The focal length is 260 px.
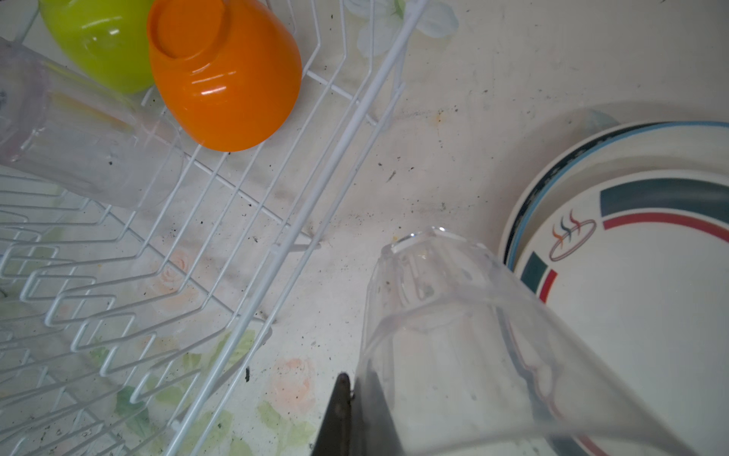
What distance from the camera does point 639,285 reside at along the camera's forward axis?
0.159 meters

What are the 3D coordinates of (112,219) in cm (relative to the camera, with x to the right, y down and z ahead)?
(-25.1, -2.2, 26.1)

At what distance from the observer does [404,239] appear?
0.701 feet

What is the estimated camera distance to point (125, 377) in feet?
0.808

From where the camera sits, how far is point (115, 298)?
253 mm

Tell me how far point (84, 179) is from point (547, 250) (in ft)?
0.994

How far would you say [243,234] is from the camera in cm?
23.4

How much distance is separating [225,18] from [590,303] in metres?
0.287

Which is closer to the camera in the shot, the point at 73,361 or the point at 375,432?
the point at 375,432

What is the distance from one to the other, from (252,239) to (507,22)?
28.0 centimetres

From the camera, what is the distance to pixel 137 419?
0.241m

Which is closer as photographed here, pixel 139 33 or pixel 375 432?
pixel 375 432

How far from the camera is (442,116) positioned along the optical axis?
0.216m

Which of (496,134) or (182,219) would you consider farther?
(182,219)

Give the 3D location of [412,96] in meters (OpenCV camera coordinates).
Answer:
(0.048, -0.117, 0.221)

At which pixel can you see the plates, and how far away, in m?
(650, 296), 0.158 m

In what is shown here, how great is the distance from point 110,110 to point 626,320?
1.173ft

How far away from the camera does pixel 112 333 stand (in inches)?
9.92
